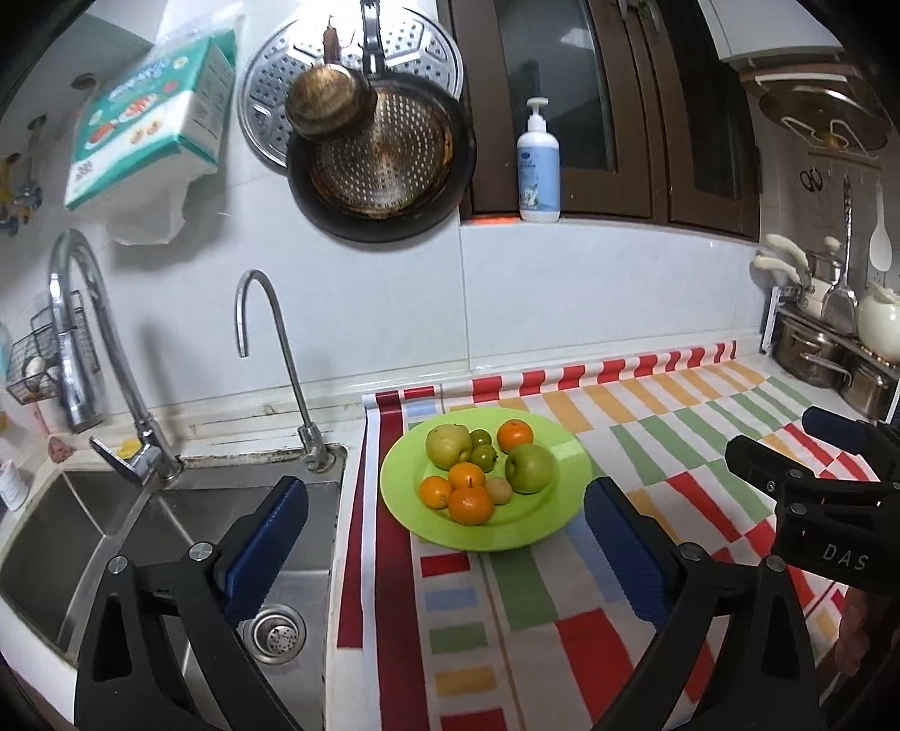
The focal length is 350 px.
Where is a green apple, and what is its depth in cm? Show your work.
Pixel: (529, 463)
Edge pixels: (527, 493), (532, 443)
Apparent span = √((532 - 527)² + (493 - 443)²) = 50 px
Real span ≈ 4.8 cm
Depth = focal length × real span / apparent span = 350 × 4.8 / 50 = 33.6 cm
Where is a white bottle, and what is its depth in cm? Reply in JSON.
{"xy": [539, 148], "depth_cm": 37.6}
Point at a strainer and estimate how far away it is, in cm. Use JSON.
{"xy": [386, 184], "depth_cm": 33.7}
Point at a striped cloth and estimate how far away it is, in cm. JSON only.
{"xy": [529, 638], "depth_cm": 19.5}
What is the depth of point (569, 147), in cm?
43.8
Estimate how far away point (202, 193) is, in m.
0.326
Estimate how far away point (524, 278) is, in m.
0.454
